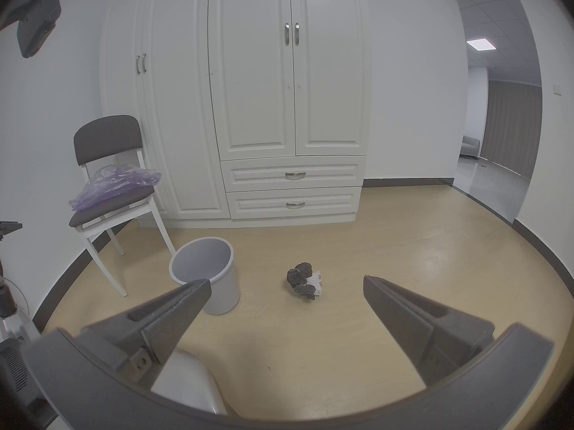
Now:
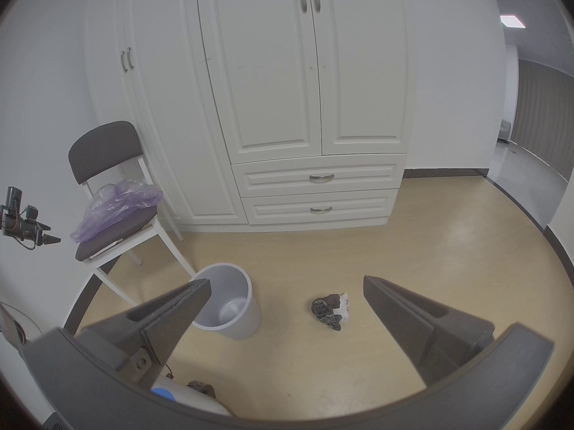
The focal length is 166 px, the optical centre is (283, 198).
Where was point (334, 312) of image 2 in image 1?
[307, 281]
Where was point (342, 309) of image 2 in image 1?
[315, 281]
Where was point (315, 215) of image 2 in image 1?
[290, 210]
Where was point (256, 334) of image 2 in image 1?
[235, 310]
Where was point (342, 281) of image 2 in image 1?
[315, 264]
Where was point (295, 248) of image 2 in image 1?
[272, 239]
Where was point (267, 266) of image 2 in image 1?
[247, 254]
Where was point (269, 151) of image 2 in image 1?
[252, 150]
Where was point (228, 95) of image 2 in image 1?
[223, 104]
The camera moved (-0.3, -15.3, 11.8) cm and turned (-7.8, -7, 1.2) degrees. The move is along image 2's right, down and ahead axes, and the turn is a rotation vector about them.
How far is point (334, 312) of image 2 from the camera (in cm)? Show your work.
In image 1: (307, 281)
Lens distortion: too large to triangulate
Depth by eye: about 47.5 cm
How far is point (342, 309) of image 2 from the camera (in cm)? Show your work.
In image 1: (315, 281)
Lens distortion: too large to triangulate
Depth by eye: about 50.0 cm
